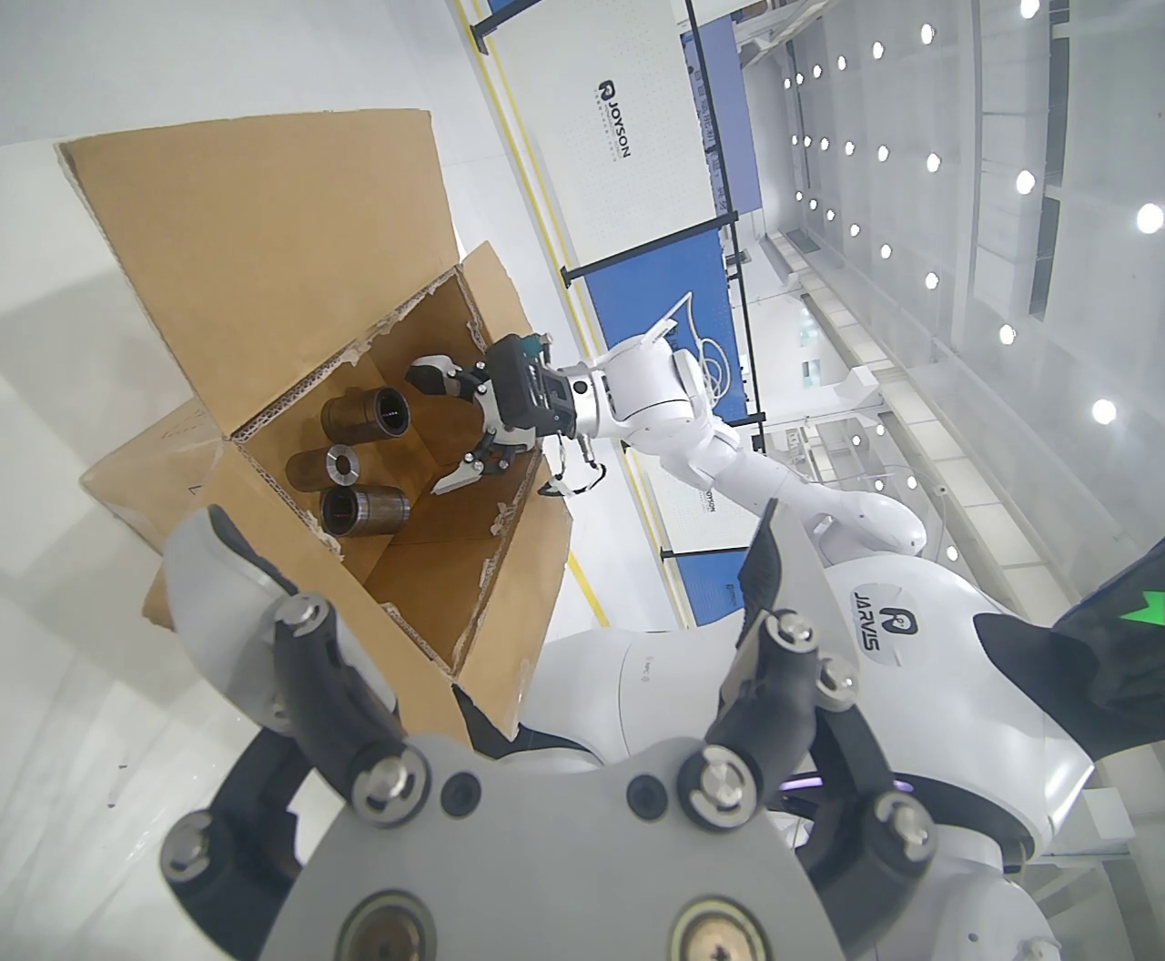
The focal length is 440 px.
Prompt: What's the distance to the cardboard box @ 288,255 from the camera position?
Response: Approx. 0.216 m.

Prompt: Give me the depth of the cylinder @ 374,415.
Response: Approx. 0.409 m.

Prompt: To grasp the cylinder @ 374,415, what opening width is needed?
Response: Approx. 0.048 m.

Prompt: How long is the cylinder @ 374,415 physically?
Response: Approx. 0.085 m.

